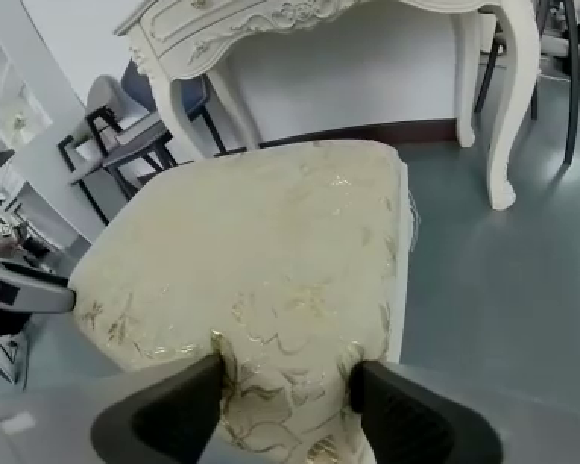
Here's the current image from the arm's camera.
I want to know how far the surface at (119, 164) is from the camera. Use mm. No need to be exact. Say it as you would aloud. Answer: seven hundred twenty-three millimetres
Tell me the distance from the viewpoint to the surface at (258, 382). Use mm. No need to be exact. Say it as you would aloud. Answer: eighty-three millimetres
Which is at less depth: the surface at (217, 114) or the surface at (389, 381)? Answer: the surface at (389, 381)
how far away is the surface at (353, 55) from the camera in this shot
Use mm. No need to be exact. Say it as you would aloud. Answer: seven hundred thirty-five millimetres
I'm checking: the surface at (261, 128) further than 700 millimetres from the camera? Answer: yes
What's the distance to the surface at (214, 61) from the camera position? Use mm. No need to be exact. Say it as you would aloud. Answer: four hundred seventy-seven millimetres
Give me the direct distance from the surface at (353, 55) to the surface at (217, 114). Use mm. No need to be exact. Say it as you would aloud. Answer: six hundred thirty millimetres
